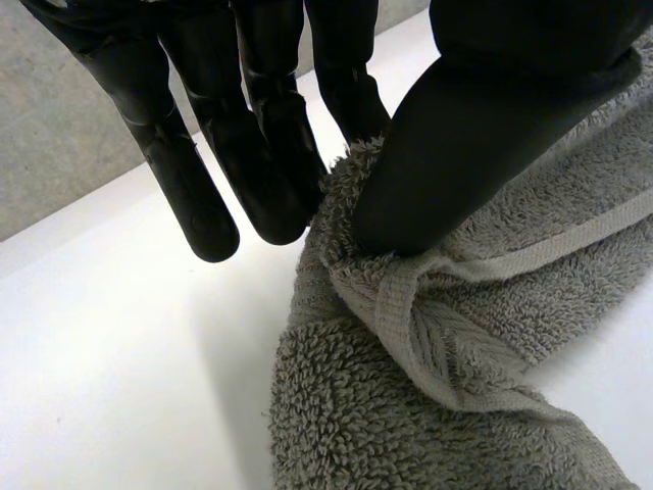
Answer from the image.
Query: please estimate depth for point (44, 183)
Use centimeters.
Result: 54.8 centimeters.
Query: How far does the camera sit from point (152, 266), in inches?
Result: 13.4 inches.
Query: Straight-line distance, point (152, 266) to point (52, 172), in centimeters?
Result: 33.3 centimeters.
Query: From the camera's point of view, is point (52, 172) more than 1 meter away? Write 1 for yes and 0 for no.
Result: 0
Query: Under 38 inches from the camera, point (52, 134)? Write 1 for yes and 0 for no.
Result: 1
